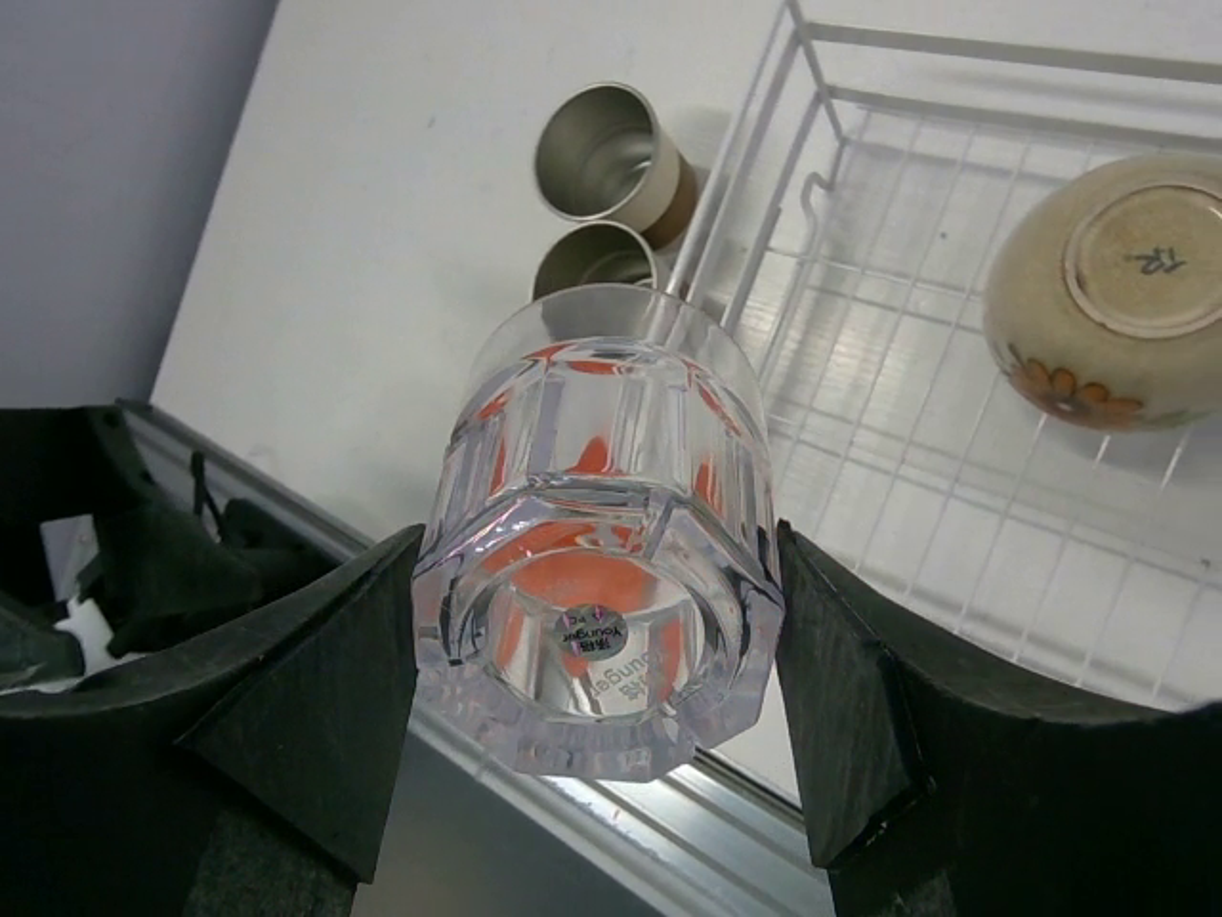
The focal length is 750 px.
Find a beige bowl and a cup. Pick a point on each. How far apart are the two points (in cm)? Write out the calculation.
Beige bowl: pixel (1104, 281), depth ≈ 28.3 cm
Cup: pixel (608, 163), depth ≈ 46.3 cm
Offset in the image plane ≈ 22.4 cm
Depth offset = 46.3 − 28.3 = 18.0 cm
Distance = √(offset in the image plane² + depth offset²) = √(22.4² + 18.0²) = 28.7 cm
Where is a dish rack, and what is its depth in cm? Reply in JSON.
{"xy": [863, 199], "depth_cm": 42.8}
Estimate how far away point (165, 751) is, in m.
0.065
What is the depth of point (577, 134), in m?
0.437
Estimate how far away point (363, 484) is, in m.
0.574
